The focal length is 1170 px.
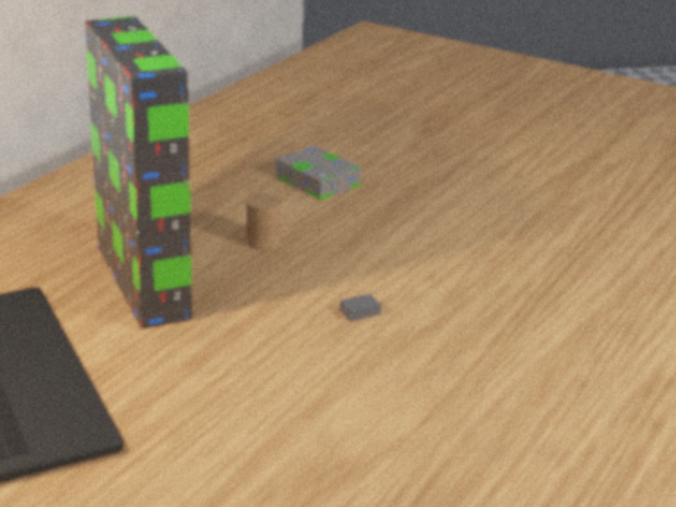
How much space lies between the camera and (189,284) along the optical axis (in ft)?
3.978

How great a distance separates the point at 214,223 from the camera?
56.42 inches

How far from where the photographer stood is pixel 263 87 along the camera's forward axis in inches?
73.06

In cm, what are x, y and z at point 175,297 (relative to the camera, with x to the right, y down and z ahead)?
(-17.0, 4.6, 121.2)

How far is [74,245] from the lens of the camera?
53.88 inches

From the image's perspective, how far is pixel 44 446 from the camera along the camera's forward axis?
1.018 m

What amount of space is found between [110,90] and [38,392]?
1.021 ft

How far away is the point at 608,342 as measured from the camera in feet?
4.057

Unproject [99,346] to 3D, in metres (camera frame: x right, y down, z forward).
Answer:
(-0.244, 0.095, 1.184)

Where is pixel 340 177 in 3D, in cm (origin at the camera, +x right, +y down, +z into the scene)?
(0.3, -9.9, 151.2)

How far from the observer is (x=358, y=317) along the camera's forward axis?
1.250 metres

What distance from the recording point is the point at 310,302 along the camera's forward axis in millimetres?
1278

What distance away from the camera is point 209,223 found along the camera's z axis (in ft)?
4.700
